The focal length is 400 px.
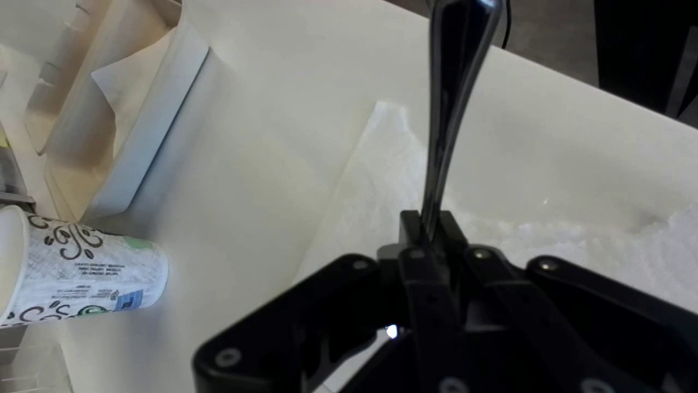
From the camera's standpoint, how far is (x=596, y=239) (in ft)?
0.62

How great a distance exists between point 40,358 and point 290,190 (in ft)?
1.27

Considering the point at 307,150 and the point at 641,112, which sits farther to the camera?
the point at 307,150

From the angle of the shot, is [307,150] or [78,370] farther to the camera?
[78,370]

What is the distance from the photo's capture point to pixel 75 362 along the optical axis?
411 millimetres

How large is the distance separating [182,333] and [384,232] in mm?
202

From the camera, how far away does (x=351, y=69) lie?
0.956ft

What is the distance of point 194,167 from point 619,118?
32.3 centimetres

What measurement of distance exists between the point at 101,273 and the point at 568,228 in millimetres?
318

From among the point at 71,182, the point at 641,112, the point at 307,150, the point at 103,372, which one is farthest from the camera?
the point at 71,182

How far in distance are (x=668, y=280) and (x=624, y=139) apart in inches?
2.61

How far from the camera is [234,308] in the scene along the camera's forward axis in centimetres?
30.6

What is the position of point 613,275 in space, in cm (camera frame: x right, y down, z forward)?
(11.9, 3.5, 18.2)

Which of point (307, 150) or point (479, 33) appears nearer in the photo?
point (479, 33)

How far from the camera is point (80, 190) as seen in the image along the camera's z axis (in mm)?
427

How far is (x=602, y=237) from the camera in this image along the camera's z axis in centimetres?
18.7

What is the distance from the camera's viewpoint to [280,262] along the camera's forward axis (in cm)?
29.0

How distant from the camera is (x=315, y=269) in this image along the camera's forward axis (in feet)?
0.89

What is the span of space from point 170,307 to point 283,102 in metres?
0.20

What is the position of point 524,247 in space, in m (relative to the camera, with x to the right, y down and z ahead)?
(0.088, 0.025, 0.205)

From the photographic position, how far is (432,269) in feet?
0.39

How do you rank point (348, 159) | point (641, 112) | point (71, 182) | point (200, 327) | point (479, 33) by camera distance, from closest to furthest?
point (479, 33) → point (641, 112) → point (348, 159) → point (200, 327) → point (71, 182)

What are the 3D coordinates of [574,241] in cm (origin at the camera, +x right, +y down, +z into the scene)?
(10.7, 2.1, 19.3)
